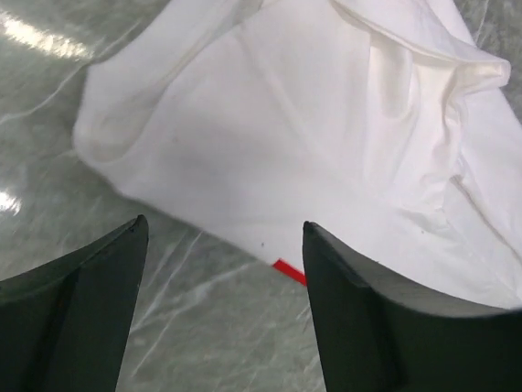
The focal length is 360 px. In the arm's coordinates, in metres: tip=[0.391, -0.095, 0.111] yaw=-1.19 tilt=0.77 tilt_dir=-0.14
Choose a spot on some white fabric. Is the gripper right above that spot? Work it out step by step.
White fabric: pixel (347, 110)
Spot straight below the gripper: (166, 182)
Gap right in the image ≈ 0.143 m
Gap up in the image ≈ 0.045 m
Image right, in the arm's axes = (cos(yaw), sin(yaw)) = (cos(-1.19), sin(-1.19)) = (0.372, -0.928)
Image up, in the arm's axes = (-sin(yaw), cos(yaw)) = (0.928, 0.372)
Move = gap right × image right + gap up × image up = 0.143 × (0.372, -0.928) + 0.045 × (0.928, 0.372) = (0.095, -0.116) m
Goal = tip + move = (0.391, -0.095) + (0.095, -0.116) = (0.486, -0.211) m
Distance to move = √(0.095² + (-0.116)²) = 0.150 m
Lined up (within 0.02 m)? 0.150 ≥ 0.02, so no
